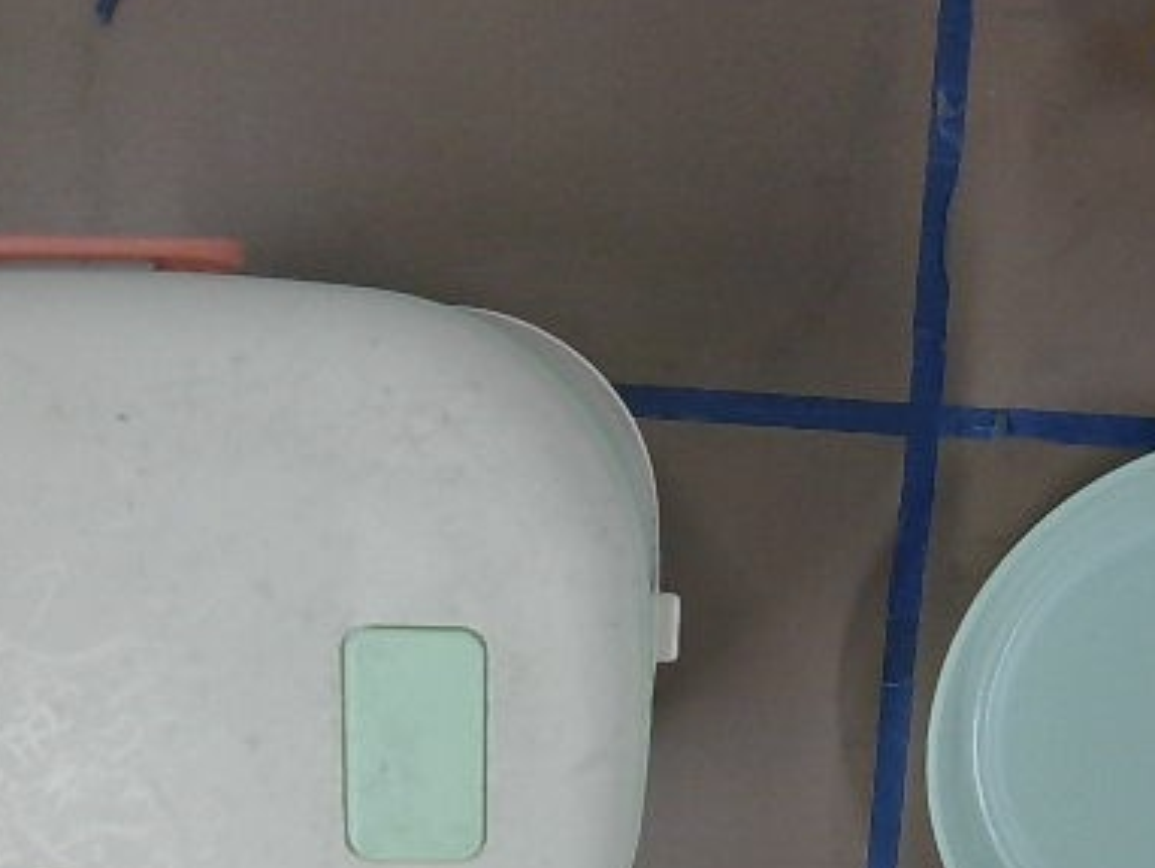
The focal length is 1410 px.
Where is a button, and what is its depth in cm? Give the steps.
Position in the image: (412, 682)
Edge pixels: (414, 630), (414, 860)
Apparent size = 860 − 630 = 230 px
Actual size ≈ 4.4 cm
Distance = focal length × actual size ÷ apparent size = 1410 × 4.4 ÷ 230 = 27.0 cm
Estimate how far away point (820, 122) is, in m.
0.419
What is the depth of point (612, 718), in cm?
27.0
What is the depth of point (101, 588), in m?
0.251
